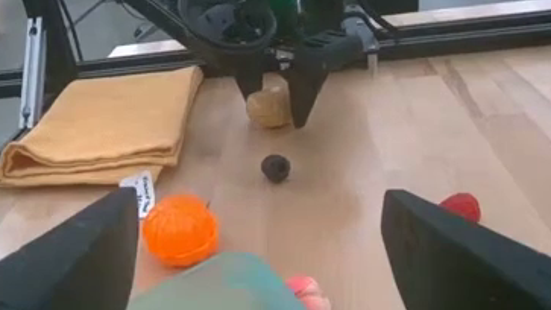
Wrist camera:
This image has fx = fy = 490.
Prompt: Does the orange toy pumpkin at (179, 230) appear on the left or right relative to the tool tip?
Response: left

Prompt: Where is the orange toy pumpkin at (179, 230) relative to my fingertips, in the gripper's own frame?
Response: 3.9 centimetres to the left, 12.5 centimetres down, 19.5 centimetres forward

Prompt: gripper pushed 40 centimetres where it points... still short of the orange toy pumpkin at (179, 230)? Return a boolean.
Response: false

